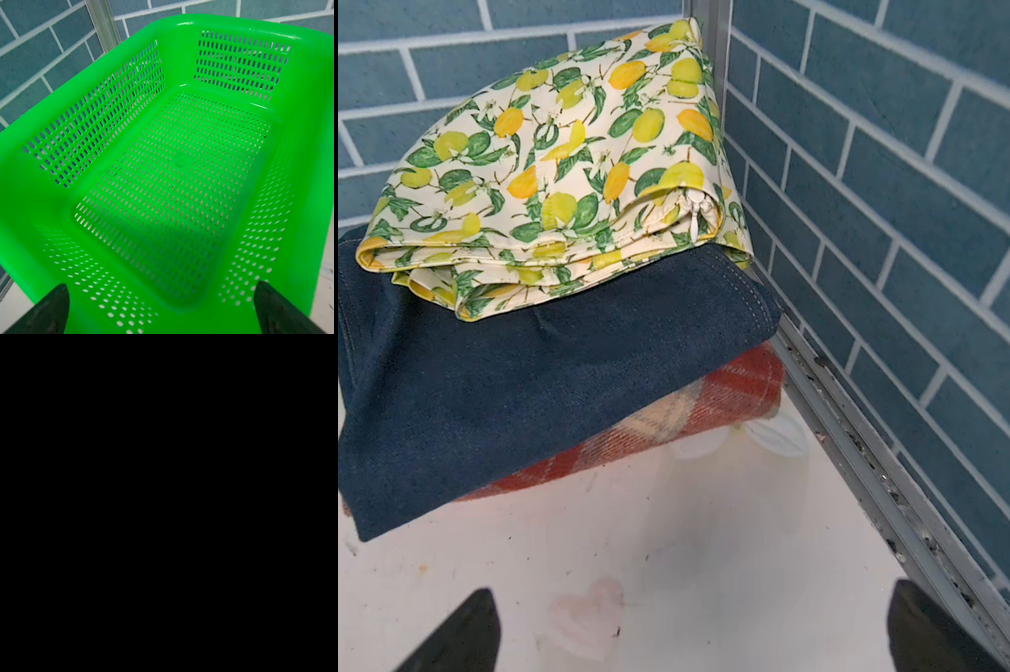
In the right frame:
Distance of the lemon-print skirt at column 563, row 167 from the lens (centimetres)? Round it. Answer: Close to 28 cm.
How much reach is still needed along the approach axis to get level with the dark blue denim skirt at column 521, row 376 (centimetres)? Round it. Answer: 13 cm from the fingertips.
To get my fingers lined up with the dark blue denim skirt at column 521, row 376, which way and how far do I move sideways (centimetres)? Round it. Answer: For the dark blue denim skirt at column 521, row 376: 8 cm left.
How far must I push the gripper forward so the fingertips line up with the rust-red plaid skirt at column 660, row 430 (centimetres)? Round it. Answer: That'd be 14 cm.
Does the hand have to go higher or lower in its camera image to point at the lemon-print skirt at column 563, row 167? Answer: Up, in its own frame.
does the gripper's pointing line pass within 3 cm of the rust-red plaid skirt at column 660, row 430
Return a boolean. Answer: False
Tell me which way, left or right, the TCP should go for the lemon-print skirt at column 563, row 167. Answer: Left!
